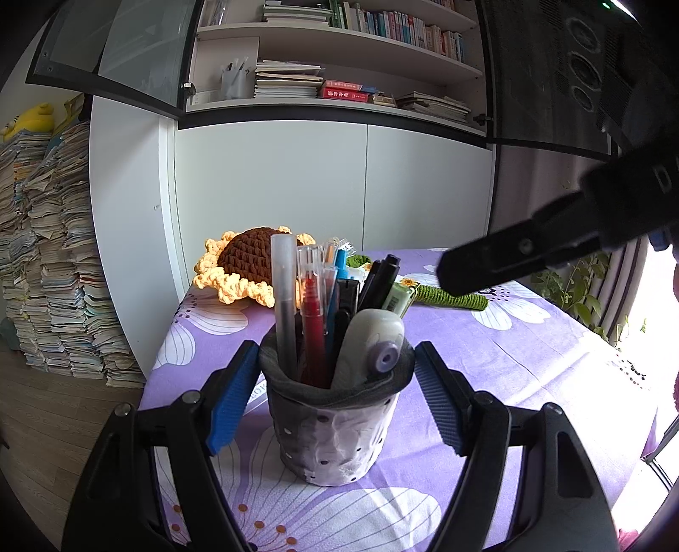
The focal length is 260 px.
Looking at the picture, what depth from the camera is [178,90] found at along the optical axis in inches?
17.17

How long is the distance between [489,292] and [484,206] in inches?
24.50

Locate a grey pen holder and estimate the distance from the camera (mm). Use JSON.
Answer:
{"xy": [335, 429], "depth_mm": 94}

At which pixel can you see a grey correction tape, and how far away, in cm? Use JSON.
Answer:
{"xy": [376, 351], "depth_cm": 9.9}

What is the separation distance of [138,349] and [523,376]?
3.047ft

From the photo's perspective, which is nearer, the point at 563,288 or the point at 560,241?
the point at 560,241

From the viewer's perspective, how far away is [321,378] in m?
0.111

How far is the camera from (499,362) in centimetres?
23.7

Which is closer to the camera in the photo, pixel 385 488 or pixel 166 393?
pixel 385 488

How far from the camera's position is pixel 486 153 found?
769 mm

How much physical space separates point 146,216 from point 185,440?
647 mm

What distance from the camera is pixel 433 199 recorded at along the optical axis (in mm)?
784

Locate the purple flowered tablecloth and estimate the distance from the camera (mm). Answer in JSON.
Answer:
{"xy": [508, 360], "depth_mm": 237}

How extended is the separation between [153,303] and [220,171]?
0.400m

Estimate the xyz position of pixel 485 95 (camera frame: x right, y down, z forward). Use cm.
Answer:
(55.1, -69.4, 69.7)

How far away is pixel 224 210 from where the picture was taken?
0.615 meters

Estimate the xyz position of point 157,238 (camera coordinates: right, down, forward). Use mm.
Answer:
(-455, -96, 523)

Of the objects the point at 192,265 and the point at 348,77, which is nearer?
the point at 192,265

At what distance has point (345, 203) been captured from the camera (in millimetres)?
706

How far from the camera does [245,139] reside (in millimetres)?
556
